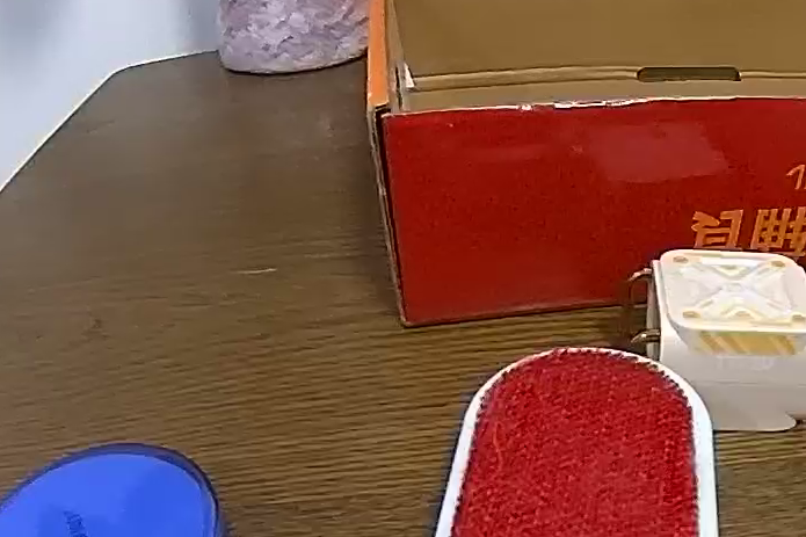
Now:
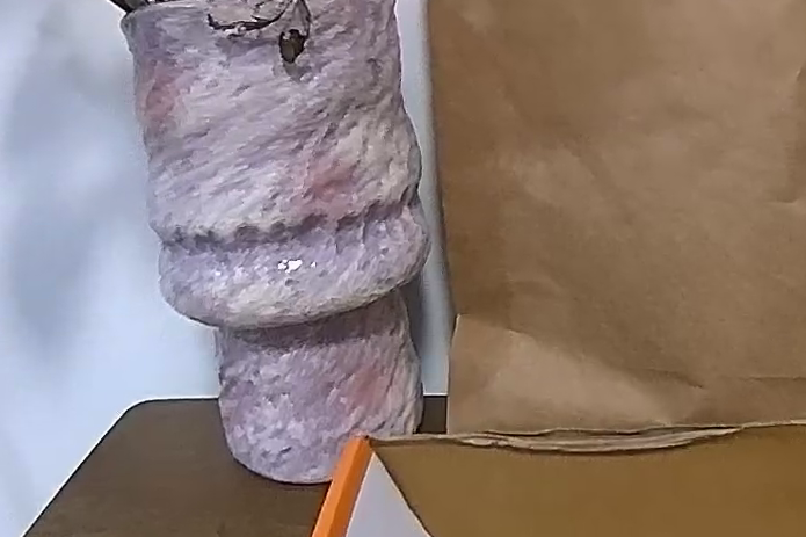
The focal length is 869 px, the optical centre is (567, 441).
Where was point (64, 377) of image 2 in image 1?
[41, 71]
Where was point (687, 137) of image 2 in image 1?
out of view
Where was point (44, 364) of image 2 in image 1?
[22, 62]
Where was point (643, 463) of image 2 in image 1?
out of view
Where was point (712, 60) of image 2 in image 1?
out of view
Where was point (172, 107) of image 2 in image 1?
out of view
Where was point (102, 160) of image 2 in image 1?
out of view
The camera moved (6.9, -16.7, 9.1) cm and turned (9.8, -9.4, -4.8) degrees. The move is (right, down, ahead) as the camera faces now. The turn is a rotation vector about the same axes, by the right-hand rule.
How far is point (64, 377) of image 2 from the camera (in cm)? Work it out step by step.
Match in image 1: (41, 71)
Lens distortion: too large to triangulate
Depth by eye ≈ 53.5 cm
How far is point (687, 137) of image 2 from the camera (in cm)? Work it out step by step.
Match in image 1: out of view, so can't triangulate
Depth by eye ≈ 36.2 cm
